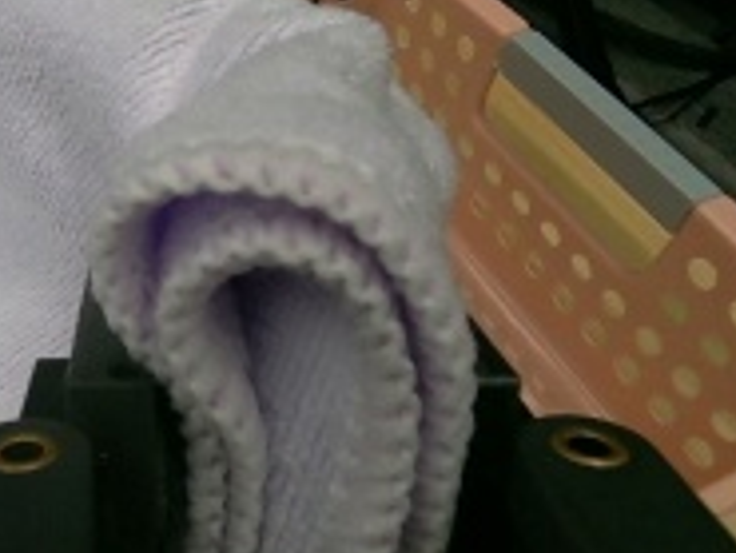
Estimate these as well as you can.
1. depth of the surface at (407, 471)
2.9 in
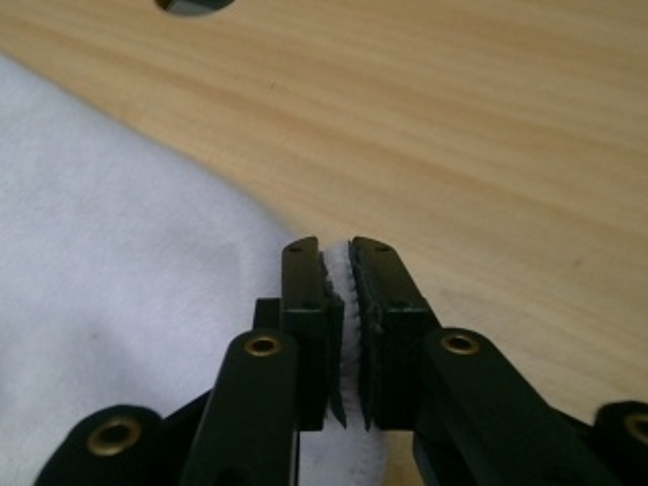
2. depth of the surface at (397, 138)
6.9 in
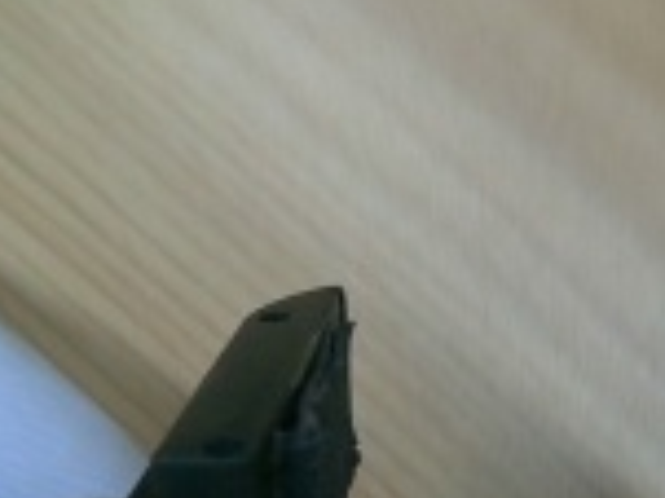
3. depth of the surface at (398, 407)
5.4 in
